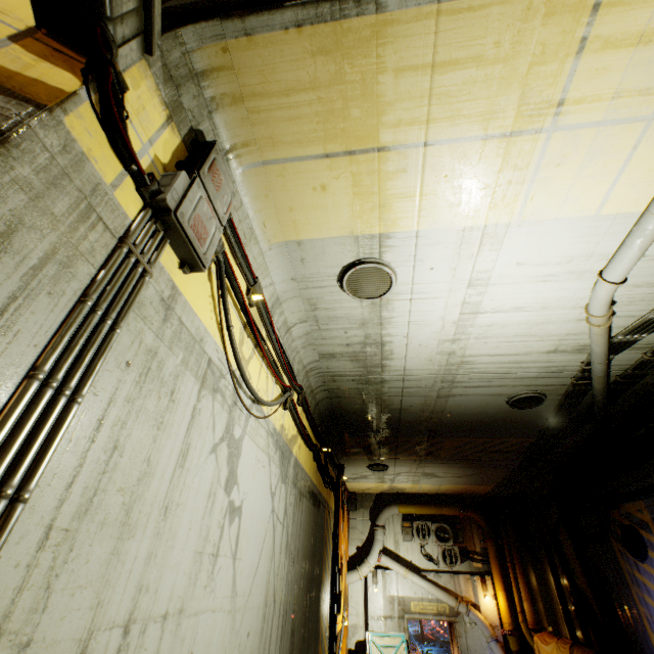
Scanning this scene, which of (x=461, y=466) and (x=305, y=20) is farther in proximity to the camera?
(x=461, y=466)

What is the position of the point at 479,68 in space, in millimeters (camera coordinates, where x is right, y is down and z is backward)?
(1330, -2247, -2848)

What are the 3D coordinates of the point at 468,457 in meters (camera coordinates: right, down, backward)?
(4.88, 4.49, -11.27)

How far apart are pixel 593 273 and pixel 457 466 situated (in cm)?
973

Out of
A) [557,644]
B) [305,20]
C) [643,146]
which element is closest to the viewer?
[305,20]

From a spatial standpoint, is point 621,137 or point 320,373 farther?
point 320,373

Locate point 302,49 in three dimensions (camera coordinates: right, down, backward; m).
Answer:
(-0.21, -2.38, -2.80)

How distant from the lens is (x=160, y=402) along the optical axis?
236 cm

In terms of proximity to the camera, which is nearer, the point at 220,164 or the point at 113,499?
the point at 113,499

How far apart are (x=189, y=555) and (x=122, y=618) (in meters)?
0.72

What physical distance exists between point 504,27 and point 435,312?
3536 mm

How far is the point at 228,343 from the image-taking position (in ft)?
11.5

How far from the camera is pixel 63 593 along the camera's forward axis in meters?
1.59

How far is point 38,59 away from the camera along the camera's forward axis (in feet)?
5.86

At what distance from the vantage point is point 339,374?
23.6 feet

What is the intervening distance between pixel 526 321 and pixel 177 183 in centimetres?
548

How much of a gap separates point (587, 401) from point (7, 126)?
10.0 m

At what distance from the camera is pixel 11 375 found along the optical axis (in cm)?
140

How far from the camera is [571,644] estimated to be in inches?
383

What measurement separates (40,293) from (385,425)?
8.93m

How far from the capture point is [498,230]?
162 inches

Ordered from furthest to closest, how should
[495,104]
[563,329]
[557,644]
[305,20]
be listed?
[557,644], [563,329], [495,104], [305,20]

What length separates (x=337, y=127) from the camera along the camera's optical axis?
10.7ft
